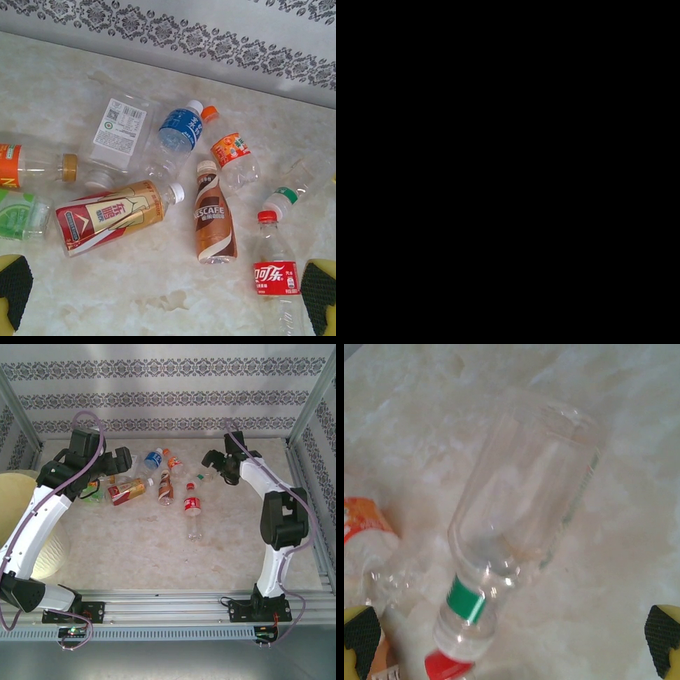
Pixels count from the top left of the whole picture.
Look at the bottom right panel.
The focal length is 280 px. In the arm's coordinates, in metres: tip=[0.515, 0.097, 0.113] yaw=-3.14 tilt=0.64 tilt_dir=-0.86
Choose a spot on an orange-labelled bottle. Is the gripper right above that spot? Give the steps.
Orange-labelled bottle: at (347, 530)
Going straight down, the gripper lands at: (577, 571)
Error right in the picture ≈ -0.155 m
Error up in the picture ≈ 0.026 m
Picture right, in the arm's axes = (cos(yaw), sin(yaw)) = (cos(-3.14), sin(-3.14)) = (-1.000, -0.002)
Picture up, in the arm's axes = (-sin(yaw), cos(yaw)) = (0.002, -1.000)
Move = error right · picture right + error up · picture up = -0.155 · (-1.000, -0.002) + 0.026 · (0.002, -1.000) = (0.155, -0.026) m
Target = tip + move = (0.515, 0.097) + (0.155, -0.026) = (0.670, 0.071) m
Distance to move = √(0.155² + (-0.026)²) = 0.157 m
Lined up (within 0.02 m)? 0.157 ≥ 0.02, so no
